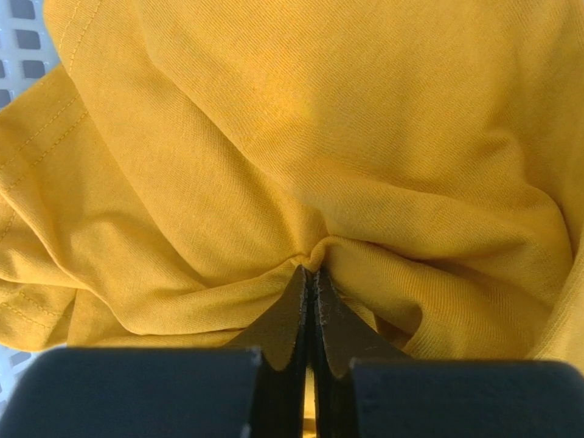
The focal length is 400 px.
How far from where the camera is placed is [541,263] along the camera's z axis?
0.343ft

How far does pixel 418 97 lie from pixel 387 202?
33 millimetres

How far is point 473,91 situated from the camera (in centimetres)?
11.2

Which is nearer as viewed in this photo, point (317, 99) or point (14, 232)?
point (317, 99)

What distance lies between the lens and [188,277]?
14.2 cm

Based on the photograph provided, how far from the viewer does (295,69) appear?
11.3cm

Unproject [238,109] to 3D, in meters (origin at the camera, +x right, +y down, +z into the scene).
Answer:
(-0.016, -0.032, 0.118)

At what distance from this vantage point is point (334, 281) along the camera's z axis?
4.93 inches

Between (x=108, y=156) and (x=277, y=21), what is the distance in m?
0.083

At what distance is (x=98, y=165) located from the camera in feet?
0.498

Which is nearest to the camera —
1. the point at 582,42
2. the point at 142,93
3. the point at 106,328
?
the point at 582,42

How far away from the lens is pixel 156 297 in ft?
0.474

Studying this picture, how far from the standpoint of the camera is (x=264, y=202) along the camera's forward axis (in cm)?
12.9

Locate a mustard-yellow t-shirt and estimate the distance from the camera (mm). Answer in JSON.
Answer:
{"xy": [312, 137], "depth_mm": 117}

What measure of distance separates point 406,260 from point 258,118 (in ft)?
0.200

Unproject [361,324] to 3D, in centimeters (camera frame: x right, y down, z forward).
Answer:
(1.6, 2.4, 8.9)

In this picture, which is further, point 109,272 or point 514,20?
point 109,272
